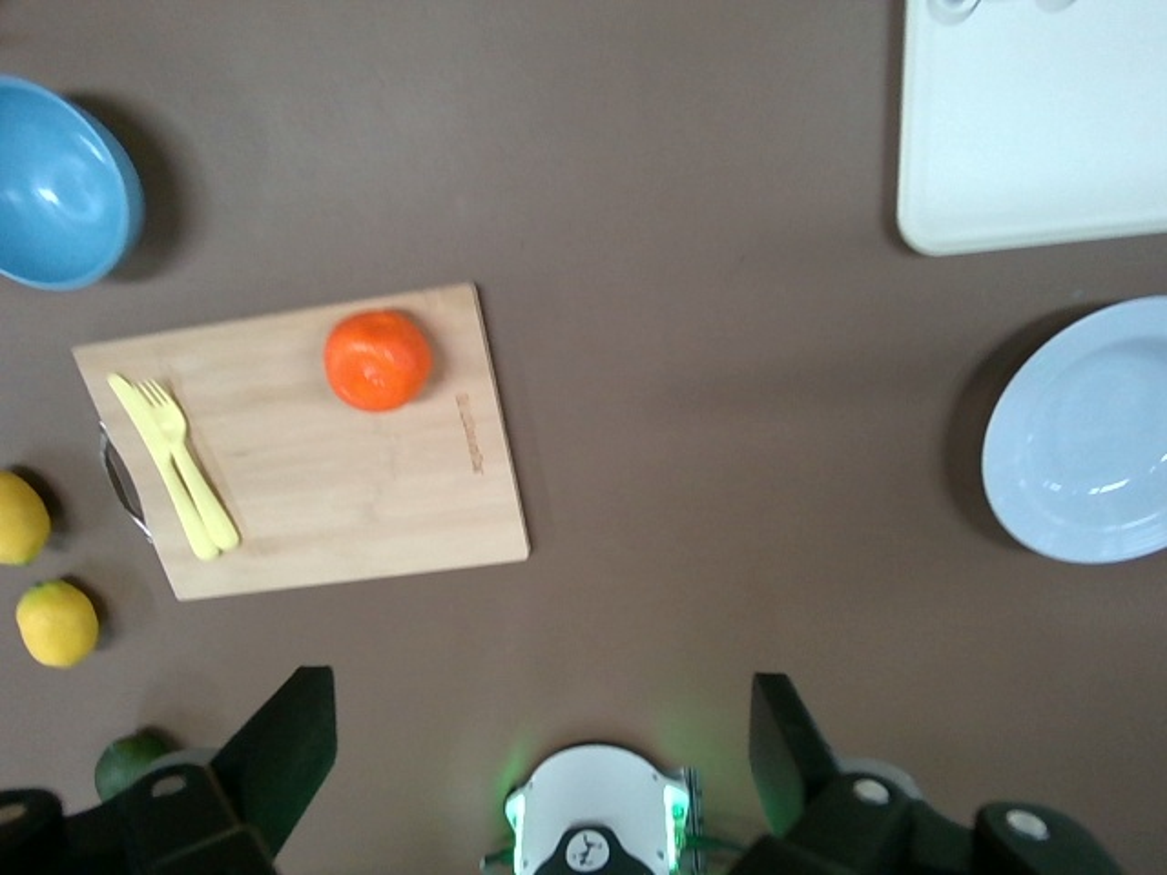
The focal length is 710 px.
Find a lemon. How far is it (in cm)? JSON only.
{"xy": [55, 611], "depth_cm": 62.4}
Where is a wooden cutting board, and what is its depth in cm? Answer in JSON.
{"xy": [338, 493], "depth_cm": 59.9}
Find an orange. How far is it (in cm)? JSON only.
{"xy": [378, 360], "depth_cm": 49.5}
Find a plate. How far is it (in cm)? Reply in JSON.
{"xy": [1076, 438], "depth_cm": 57.4}
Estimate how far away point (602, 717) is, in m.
0.69
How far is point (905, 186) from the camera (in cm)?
51.4
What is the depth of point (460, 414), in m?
0.57
